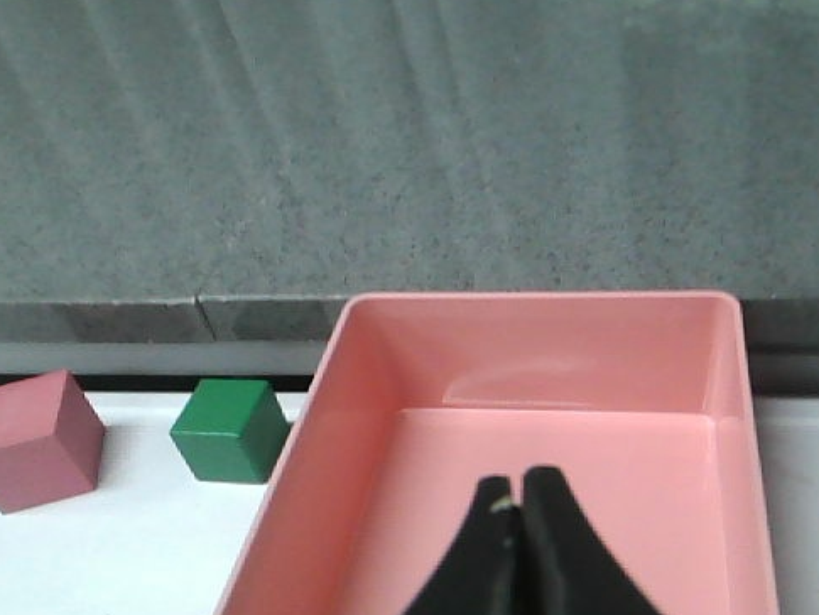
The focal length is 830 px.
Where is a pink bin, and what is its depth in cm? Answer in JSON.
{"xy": [439, 391], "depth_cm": 56.3}
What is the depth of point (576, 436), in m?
0.544
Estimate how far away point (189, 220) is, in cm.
61.9
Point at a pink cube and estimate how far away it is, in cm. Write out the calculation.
Location: (41, 429)
Opposite edges: (21, 380), (53, 501)
Size in pixels = sqrt((53 - 21)^2 + (501 - 380)^2) = 125 px
Real size ≈ 8.2 cm
Distance from the camera = focal length * real size / size in pixels = 830 * 8.2 / 125 = 54.4 cm
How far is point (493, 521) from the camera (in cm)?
9.6
